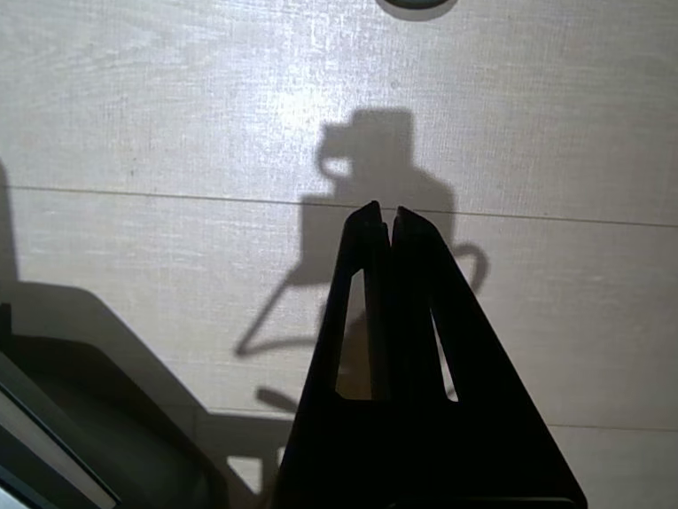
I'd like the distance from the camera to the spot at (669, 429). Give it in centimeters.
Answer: 55.2 centimeters.
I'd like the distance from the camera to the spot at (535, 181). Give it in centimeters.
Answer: 49.7 centimeters.
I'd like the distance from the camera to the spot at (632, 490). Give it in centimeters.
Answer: 56.6 centimeters.
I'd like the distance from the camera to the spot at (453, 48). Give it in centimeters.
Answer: 47.2 centimeters.
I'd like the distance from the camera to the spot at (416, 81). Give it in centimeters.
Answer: 47.8 centimeters.
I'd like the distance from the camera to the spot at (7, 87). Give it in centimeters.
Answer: 47.8 centimeters.
